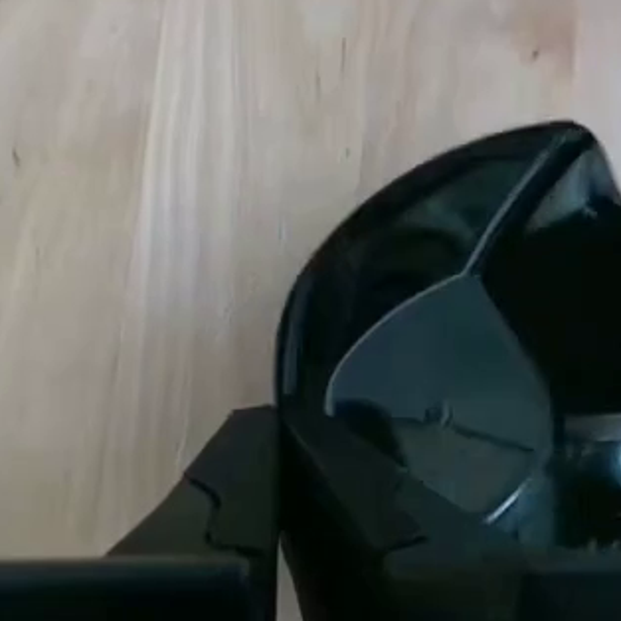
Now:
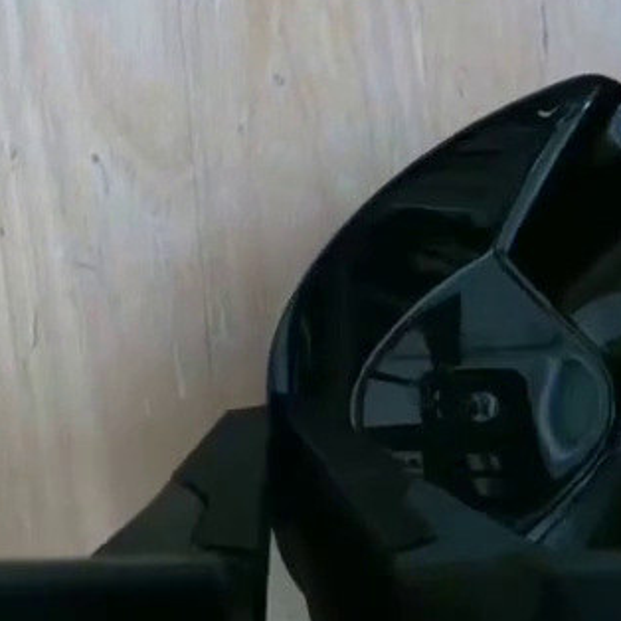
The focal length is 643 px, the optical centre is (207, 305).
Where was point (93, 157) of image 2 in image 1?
hidden
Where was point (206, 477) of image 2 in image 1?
on the gripper
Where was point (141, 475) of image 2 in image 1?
out of view
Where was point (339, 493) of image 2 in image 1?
on the gripper
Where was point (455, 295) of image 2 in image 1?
moved
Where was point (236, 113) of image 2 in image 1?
hidden
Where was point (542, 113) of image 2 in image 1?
moved
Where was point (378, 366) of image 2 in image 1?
moved
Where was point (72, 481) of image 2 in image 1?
out of view
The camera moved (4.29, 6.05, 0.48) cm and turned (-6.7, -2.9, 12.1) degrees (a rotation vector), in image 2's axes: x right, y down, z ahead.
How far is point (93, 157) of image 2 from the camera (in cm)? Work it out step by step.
Same point in image 1: hidden, so can't triangulate
Depth by eye ≈ 12.8 cm
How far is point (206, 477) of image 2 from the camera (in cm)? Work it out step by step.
Same point in image 1: it moves with the camera, so can't triangulate
Depth by eye ≈ 7.5 cm
